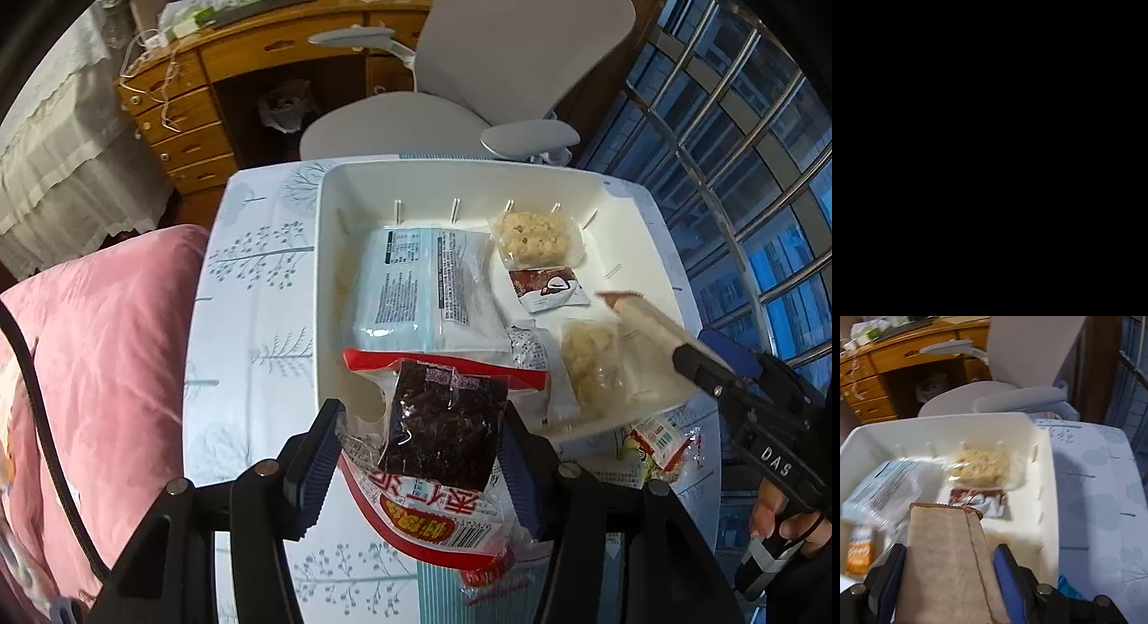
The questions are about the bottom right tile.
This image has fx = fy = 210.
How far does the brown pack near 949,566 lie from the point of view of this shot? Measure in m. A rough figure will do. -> 0.10 metres
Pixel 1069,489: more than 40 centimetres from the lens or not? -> no
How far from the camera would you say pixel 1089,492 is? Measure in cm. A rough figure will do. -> 30 centimetres
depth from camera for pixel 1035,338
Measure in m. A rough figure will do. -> 0.55 metres
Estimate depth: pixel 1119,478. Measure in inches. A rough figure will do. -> 12 inches
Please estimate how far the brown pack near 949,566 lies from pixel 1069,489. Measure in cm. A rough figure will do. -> 24 centimetres
